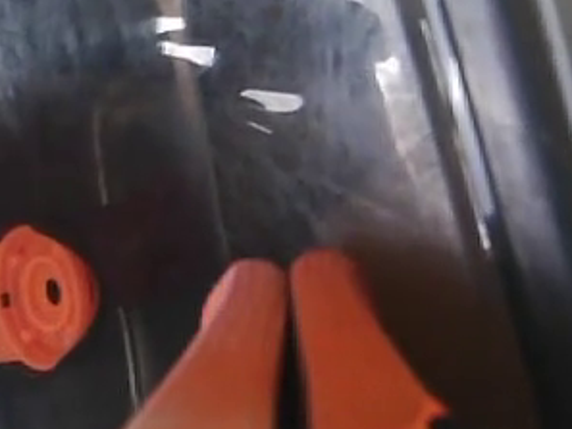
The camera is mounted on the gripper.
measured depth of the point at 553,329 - 10.0 cm.
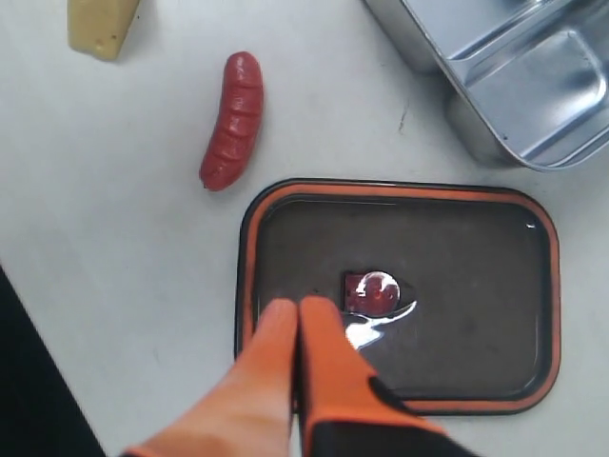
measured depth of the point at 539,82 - 35.1 cm.
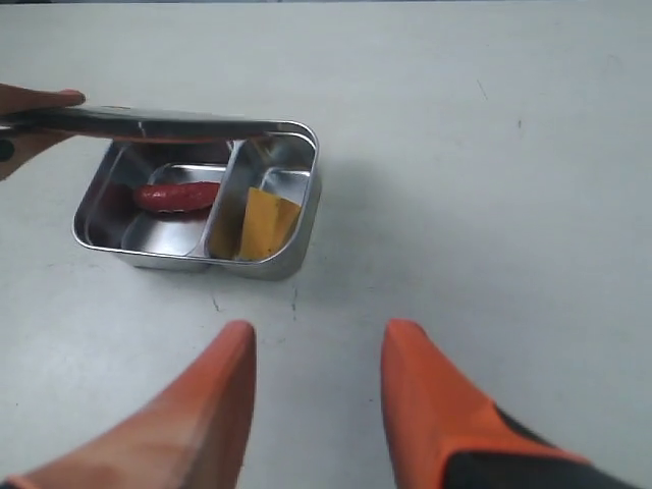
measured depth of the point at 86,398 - 43.8 cm.
